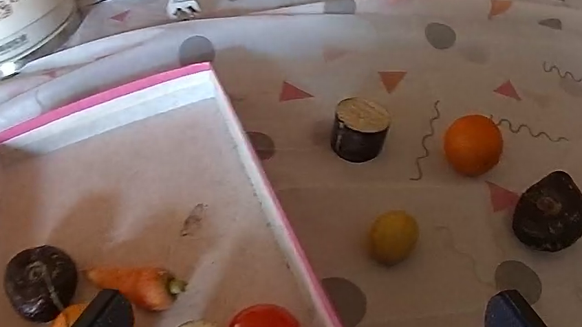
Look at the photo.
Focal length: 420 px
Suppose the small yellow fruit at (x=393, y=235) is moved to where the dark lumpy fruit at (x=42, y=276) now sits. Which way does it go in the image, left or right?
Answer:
left
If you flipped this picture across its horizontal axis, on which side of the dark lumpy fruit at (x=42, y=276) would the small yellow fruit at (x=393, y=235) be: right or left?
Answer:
right
